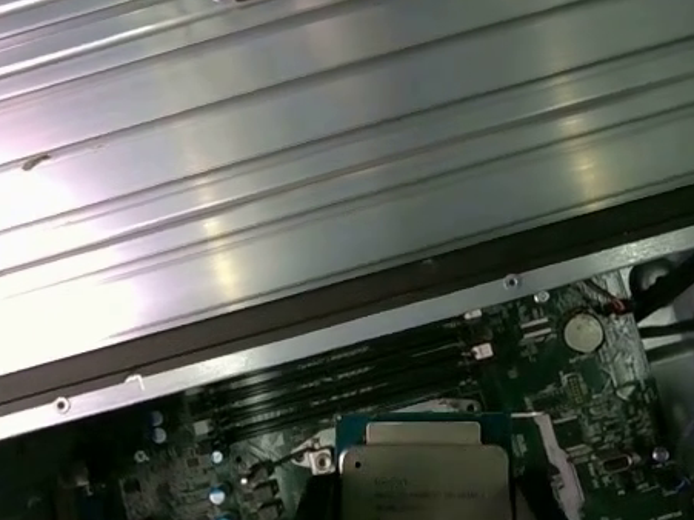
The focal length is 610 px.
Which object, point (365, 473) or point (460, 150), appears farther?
point (460, 150)

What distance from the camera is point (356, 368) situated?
1.062 ft

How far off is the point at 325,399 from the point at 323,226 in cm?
10.2

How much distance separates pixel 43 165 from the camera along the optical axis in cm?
38.3

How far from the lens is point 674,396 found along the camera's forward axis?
0.32 metres

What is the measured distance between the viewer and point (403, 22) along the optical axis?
1.201 ft

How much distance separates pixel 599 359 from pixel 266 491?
186mm

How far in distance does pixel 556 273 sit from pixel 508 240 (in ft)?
0.06

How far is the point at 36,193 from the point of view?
38.2 centimetres

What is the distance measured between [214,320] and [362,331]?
0.142ft

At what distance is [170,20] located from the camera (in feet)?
1.25

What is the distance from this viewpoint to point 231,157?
0.37 meters

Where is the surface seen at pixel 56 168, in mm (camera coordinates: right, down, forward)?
(-179, -57, 382)

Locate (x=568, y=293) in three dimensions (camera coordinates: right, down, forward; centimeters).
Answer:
(11.8, 1.8, 32.0)

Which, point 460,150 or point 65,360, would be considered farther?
point 460,150

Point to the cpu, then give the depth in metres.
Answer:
[417, 508], 0.151 metres

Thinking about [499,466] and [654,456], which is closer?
[499,466]

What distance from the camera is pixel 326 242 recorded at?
1.201 feet
